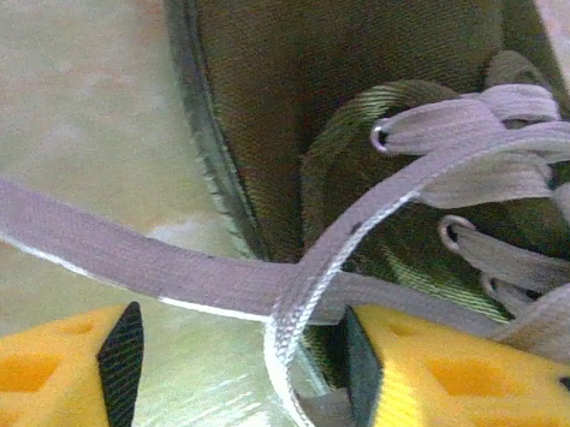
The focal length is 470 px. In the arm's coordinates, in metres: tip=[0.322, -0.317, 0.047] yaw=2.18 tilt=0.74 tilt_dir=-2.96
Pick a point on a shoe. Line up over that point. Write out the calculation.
Shoe: pixel (358, 30)
Spot straight below the gripper: (242, 298)
Error right in the image ≈ 0.023 m
Error up in the image ≈ 0.057 m
Image right, in the arm's axes = (cos(yaw), sin(yaw)) = (cos(2.18), sin(2.18)) = (-0.572, 0.820)
Image up, in the arm's axes = (-sin(yaw), cos(yaw)) = (-0.820, -0.572)
Move = error right × image right + error up × image up = 0.023 × (-0.572, 0.820) + 0.057 × (-0.820, -0.572) = (-0.060, -0.014) m
Target = tip + move = (0.322, -0.317) + (-0.060, -0.014) = (0.262, -0.331) m
Distance to move = √((-0.060)² + (-0.014)²) = 0.062 m
Lined up already (within 0.02 m)? 0.062 ≥ 0.02, so no
